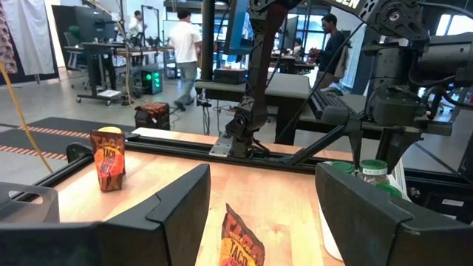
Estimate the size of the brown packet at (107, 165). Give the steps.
Physical span ≈ 12.3 cm
Edges: (107, 131), (107, 191)
Span in pixels = 191 - 131 = 60 px
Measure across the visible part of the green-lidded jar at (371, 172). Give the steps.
Physical span ≈ 3.9 cm
Edges: (360, 172), (386, 172)
Span in pixels = 386 - 360 = 26 px
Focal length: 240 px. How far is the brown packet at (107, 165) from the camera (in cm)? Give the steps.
Distance from the camera = focal length · physical span / span in pixels = 240 · 12.3 / 60 = 49.2 cm
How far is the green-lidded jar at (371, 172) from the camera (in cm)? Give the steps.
Distance from the camera = focal length · physical span / span in pixels = 240 · 3.9 / 26 = 36.0 cm
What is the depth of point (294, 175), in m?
0.618
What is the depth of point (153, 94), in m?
4.788
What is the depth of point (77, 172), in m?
0.558
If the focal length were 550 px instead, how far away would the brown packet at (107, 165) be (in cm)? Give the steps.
Distance from the camera = focal length · physical span / span in pixels = 550 · 12.3 / 60 = 112.8 cm
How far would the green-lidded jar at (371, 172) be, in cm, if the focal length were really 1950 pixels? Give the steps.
Distance from the camera = focal length · physical span / span in pixels = 1950 · 3.9 / 26 = 292.5 cm
